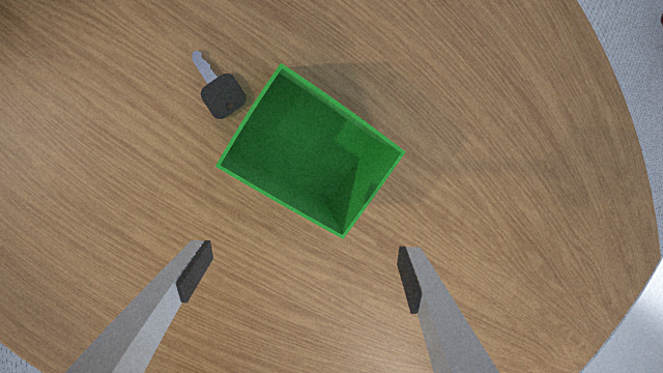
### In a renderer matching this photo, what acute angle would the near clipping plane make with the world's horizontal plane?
About 22°

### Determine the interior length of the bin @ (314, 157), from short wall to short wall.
About 69 mm

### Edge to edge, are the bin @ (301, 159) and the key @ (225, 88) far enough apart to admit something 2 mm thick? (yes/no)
Yes

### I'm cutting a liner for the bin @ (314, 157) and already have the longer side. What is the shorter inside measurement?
About 51 mm

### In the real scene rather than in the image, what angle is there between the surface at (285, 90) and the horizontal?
About 0°

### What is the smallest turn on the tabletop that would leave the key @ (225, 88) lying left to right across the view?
About 59°

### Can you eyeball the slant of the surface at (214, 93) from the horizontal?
About 0°

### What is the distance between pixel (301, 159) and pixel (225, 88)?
About 61 mm

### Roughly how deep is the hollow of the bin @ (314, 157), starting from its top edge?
About 43 mm

